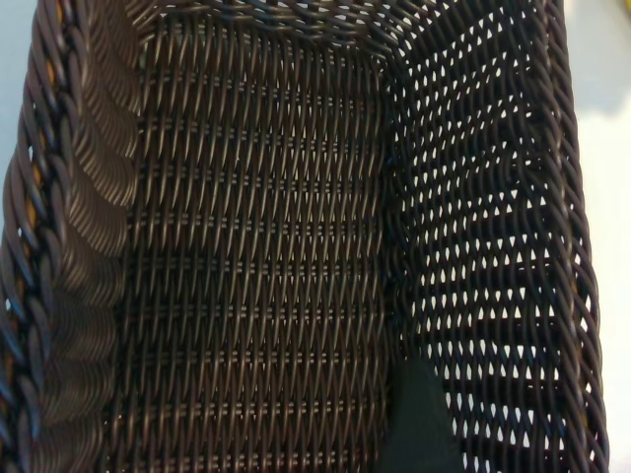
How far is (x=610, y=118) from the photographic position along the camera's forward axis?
0.345m

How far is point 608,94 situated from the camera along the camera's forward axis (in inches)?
13.69

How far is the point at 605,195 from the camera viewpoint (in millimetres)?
332

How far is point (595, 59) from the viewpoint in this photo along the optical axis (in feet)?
1.142
